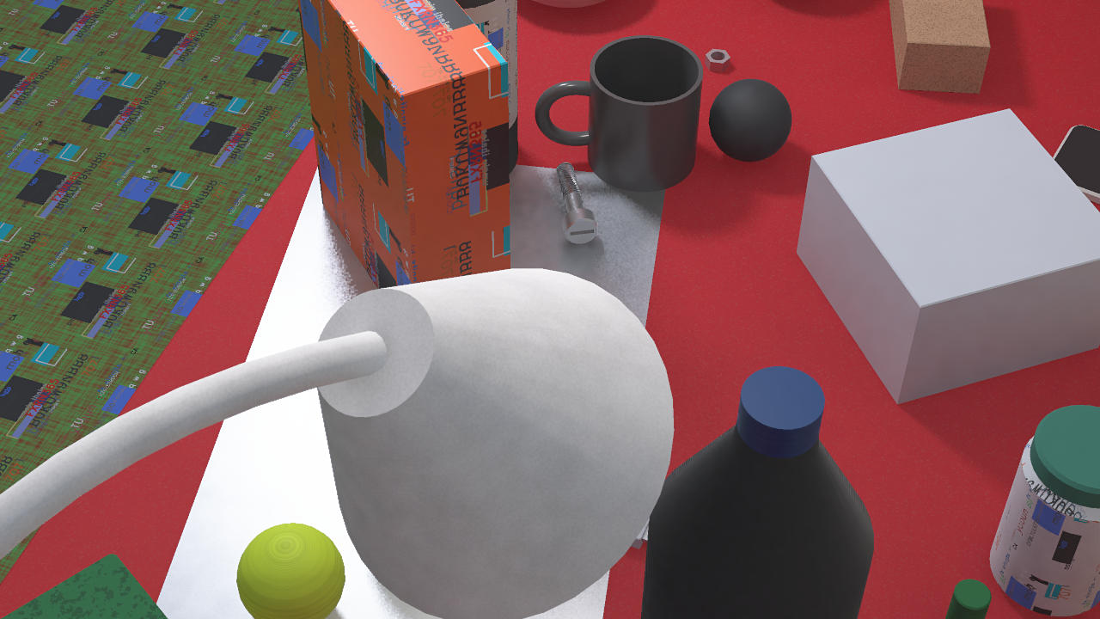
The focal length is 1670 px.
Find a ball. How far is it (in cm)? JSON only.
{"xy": [290, 573], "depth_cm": 85.6}
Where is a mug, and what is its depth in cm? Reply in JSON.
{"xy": [632, 128], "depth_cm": 110.1}
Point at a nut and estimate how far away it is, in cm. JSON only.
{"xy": [717, 60], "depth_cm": 122.8}
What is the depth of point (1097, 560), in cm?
86.2
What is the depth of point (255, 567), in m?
0.86
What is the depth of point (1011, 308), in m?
0.98
